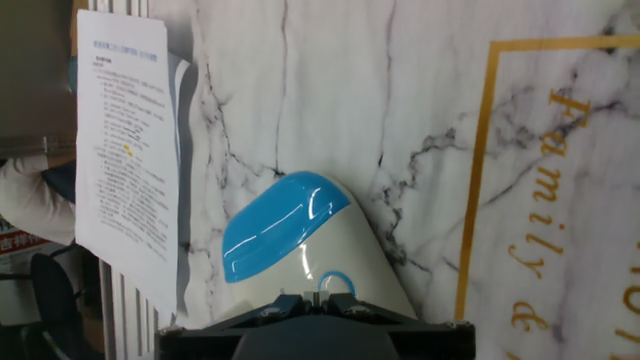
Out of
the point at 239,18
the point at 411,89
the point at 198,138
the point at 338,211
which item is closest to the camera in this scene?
the point at 411,89

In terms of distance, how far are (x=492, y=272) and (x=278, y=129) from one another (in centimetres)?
17.9

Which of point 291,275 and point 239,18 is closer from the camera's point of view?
point 291,275

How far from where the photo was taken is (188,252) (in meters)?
0.455

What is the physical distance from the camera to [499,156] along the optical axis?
9.17 inches

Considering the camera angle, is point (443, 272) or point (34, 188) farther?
point (34, 188)

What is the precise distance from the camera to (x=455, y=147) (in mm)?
248

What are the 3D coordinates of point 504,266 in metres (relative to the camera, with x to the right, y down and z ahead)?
(0.096, 0.048, 0.240)

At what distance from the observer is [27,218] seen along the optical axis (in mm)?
2001

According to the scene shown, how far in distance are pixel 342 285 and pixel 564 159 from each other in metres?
0.142

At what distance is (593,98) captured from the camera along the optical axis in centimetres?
20.1

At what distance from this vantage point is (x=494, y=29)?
0.735 feet

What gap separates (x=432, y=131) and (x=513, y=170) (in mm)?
48

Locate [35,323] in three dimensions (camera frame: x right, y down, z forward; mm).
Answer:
(-1291, 662, 2032)

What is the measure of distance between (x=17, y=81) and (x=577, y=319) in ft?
6.096

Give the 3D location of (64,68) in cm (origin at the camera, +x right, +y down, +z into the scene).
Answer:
(-95.8, -39.8, 168.3)

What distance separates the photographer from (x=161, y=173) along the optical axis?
457mm

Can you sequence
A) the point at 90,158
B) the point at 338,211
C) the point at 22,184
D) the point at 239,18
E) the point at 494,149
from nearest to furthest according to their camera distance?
the point at 494,149 → the point at 338,211 → the point at 239,18 → the point at 90,158 → the point at 22,184

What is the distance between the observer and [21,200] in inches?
78.68

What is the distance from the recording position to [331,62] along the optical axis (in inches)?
11.60

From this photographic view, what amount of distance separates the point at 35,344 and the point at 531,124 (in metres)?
2.422

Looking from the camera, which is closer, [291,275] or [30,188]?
[291,275]

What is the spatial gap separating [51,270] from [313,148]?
7.446 feet
